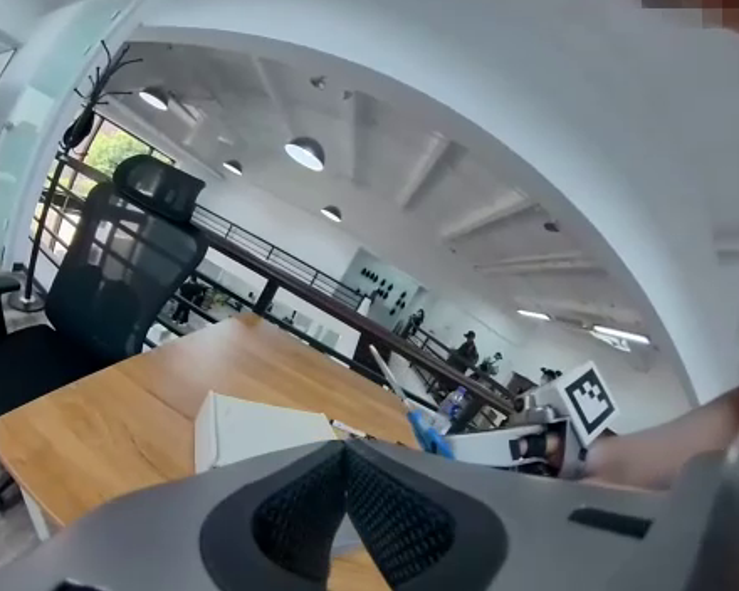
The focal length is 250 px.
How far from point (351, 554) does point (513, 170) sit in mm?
1868

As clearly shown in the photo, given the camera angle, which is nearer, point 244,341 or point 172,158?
point 244,341

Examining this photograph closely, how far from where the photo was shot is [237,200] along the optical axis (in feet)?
22.127

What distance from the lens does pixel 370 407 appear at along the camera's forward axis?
880mm

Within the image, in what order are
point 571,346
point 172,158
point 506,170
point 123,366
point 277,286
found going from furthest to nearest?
point 571,346 → point 172,158 → point 506,170 → point 277,286 → point 123,366

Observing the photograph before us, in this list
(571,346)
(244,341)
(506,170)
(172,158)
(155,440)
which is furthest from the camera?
(571,346)

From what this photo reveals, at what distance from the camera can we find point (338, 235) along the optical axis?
22.825ft

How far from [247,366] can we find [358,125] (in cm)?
525.6

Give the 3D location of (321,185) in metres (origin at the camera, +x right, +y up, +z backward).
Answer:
(-1.270, 3.049, -6.676)

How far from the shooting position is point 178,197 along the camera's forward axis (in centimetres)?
71.5

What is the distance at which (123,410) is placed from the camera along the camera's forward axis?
283 mm

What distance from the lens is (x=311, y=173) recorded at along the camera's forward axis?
6.607 metres

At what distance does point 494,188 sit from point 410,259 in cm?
305.7

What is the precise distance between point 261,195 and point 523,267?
7.196m

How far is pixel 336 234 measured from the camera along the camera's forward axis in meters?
6.949

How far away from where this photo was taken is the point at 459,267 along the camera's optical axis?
712.8 centimetres

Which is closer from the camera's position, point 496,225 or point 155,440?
point 155,440

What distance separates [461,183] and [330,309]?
185.80 inches

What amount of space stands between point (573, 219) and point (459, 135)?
909mm

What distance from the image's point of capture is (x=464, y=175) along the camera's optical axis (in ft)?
14.870

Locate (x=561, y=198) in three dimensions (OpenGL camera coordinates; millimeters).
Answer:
(1179, 610, -1346)

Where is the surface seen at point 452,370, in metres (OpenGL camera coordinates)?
(0.466, -0.407, -1.339)

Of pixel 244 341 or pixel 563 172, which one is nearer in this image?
pixel 244 341
